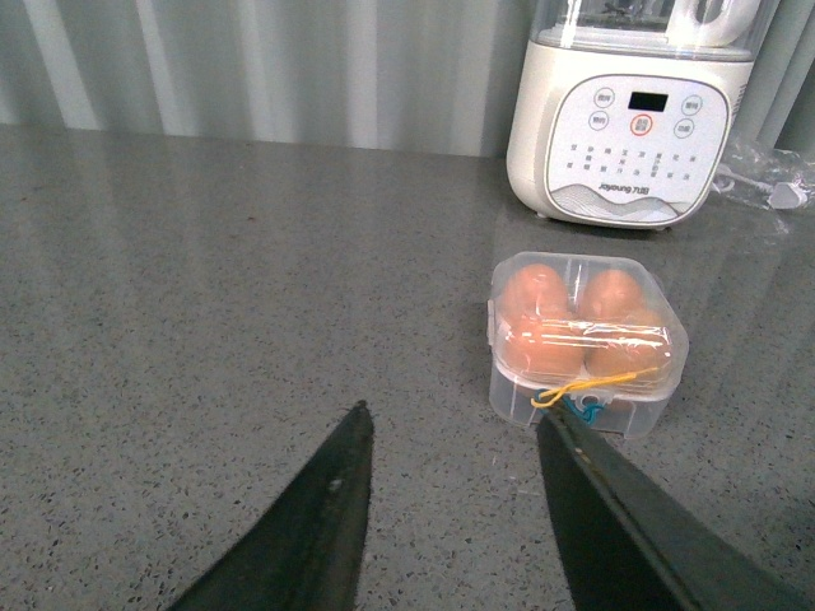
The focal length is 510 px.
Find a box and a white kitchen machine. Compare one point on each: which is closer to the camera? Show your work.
Box: pixel (583, 330), depth ≈ 27.1 cm
White kitchen machine: pixel (632, 83), depth ≈ 44.1 cm
Comparison: 27.1 < 44.1
Closer: box
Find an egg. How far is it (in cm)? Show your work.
Pixel: (613, 295)
Opposite edges: (580, 295), (643, 295)
Apparent span = 643 − 580 = 63 px
True span ≈ 3.6 cm
Distance = focal length × true span ÷ apparent span = 510 × 3.6 ÷ 63 = 29.1 cm
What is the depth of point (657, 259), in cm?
49.4
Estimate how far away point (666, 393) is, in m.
0.27
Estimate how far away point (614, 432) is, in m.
0.29
